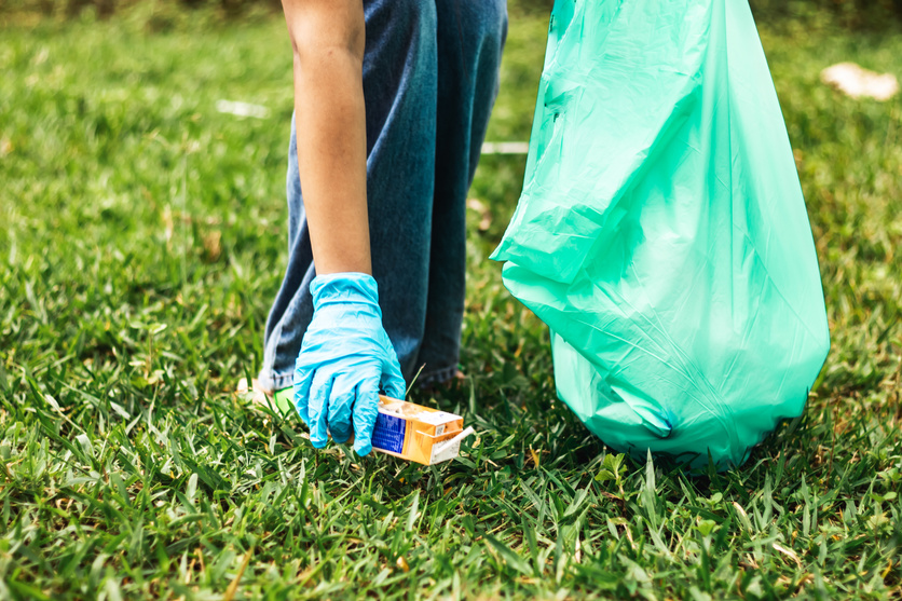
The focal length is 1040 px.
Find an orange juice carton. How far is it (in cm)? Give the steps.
Position in the image: (418, 432)
Edges: (376, 423), (462, 439)
Size in the image = sqrt((462 - 376)^2 + (439 - 423)^2) = 87 px
Real size: about 9.3 cm
Distance from the camera = focal length * real size / size in the image = 1040 * 9.3 / 87 = 111.2 cm
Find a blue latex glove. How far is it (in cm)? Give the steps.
Position in the image: (344, 362)
Edges: (340, 441), (349, 273)
Size in the image = sqrt((349 - 340)^2 + (441 - 273)^2) = 168 px
Real size: about 18.5 cm
Distance from the camera = focal length * real size / size in the image = 1040 * 18.5 / 168 = 114.5 cm
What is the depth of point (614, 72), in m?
1.135
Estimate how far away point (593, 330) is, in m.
1.111
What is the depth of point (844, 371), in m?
1.477
